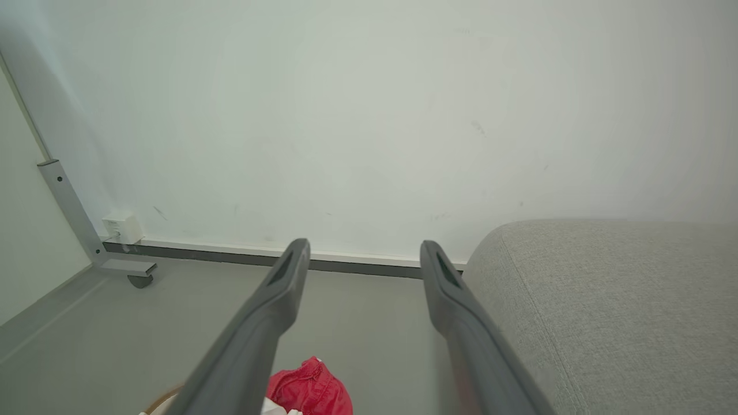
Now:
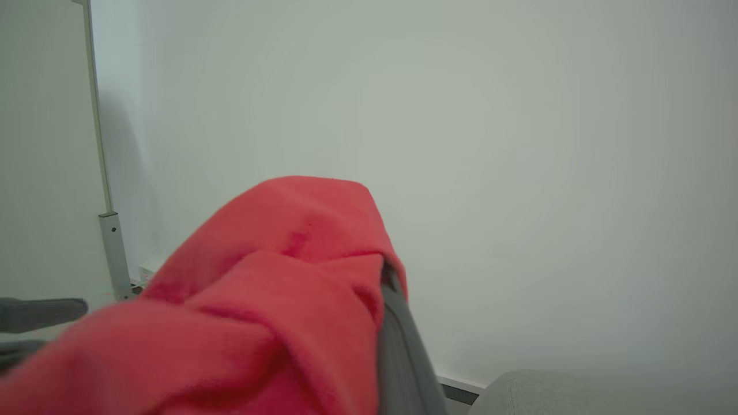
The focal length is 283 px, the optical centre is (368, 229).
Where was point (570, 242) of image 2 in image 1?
[522, 100]
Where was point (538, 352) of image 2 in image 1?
[496, 216]
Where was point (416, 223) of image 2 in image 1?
[370, 103]
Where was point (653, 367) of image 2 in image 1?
[595, 212]
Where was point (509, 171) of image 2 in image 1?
[460, 27]
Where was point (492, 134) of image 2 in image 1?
out of view
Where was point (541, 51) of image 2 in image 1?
out of view
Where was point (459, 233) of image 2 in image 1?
[415, 106]
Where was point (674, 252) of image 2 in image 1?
[616, 97]
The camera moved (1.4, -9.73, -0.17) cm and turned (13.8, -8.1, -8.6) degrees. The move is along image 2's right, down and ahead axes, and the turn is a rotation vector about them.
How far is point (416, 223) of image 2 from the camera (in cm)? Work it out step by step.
Match in image 1: (370, 103)
Lens distortion: small
Without the rotation = (370, 103) rotated by (-13.8, 8.1, 8.6) degrees = (422, 181)
Disparity in y = 181 − 223 = -42 px
Pixels from centre = 181 − 229 = -48 px
Depth = (focal length × move down − pixels from centre × move ahead) ÷ disparity = (283 × (-9.73) − (-48) × (-0.17)) ÷ (-42) = (-2753.59 − 8.16) ÷ (-42) = -2761.75 ÷ (-42) = 65.8 cm
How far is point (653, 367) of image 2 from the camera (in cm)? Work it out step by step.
Match in image 1: (595, 212)
Lens distortion: too large to triangulate
Depth by eye ≈ 55.2 cm
